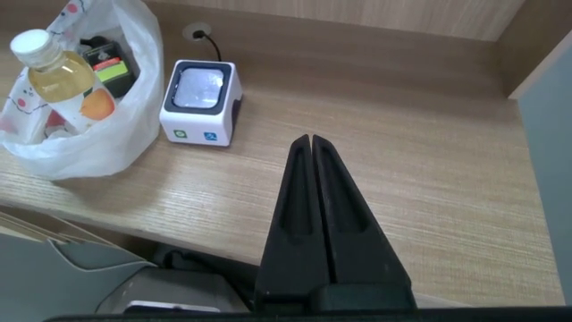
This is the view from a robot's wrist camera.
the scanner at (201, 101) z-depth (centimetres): 42.8
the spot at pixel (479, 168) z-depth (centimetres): 44.4
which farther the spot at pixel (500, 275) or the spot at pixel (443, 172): spot at pixel (443, 172)
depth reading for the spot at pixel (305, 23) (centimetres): 61.7
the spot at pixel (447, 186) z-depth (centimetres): 43.0
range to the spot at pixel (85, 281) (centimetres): 109.2
